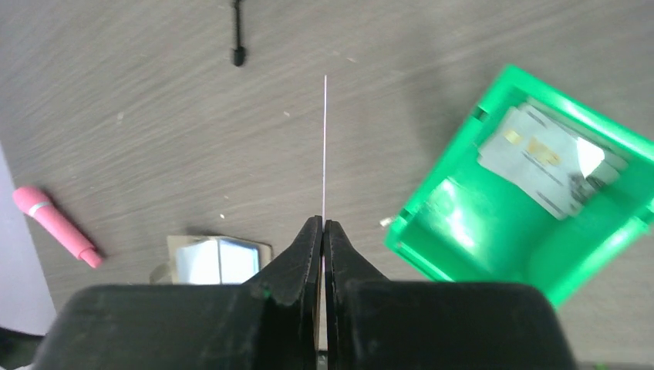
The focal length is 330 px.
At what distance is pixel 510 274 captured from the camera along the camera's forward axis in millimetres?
302

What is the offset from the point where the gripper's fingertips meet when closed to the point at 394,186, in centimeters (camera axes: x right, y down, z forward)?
(6.9, -1.7, 18.8)

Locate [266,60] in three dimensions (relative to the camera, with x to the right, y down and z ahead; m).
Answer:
(-0.071, -0.143, 0.377)

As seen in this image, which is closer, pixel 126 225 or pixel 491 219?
pixel 491 219

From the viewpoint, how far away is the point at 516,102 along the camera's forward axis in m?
0.272

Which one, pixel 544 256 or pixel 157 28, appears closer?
pixel 544 256

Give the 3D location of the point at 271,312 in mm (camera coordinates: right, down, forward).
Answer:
(-7, 15, 39)

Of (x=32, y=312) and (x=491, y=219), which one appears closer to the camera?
(x=491, y=219)

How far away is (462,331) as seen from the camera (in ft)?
0.100

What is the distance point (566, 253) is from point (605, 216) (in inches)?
1.38

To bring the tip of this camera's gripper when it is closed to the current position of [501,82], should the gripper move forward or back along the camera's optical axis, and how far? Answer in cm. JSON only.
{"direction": "forward", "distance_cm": 6.3}

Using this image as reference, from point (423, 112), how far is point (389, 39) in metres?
0.076

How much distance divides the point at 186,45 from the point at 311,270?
43.5 centimetres

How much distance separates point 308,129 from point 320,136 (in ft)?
0.052

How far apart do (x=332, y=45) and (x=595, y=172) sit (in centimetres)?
25.7

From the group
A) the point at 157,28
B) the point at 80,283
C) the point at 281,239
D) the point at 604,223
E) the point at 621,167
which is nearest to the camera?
the point at 604,223

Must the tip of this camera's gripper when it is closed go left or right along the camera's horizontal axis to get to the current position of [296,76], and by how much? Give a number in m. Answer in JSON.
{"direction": "left", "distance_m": 0.032}

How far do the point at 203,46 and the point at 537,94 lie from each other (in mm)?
374

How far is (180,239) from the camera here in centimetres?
45.7

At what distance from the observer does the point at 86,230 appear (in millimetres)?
618

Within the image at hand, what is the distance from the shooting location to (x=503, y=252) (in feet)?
0.990

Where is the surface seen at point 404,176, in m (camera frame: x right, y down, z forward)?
(0.075, -0.010, 0.332)

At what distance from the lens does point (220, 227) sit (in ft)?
1.509

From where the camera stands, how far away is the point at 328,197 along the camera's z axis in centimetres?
37.5

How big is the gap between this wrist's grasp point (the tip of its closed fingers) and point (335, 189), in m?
0.220

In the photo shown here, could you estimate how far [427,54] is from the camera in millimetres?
301

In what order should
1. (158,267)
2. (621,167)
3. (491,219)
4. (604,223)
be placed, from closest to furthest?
(604,223) < (621,167) < (491,219) < (158,267)
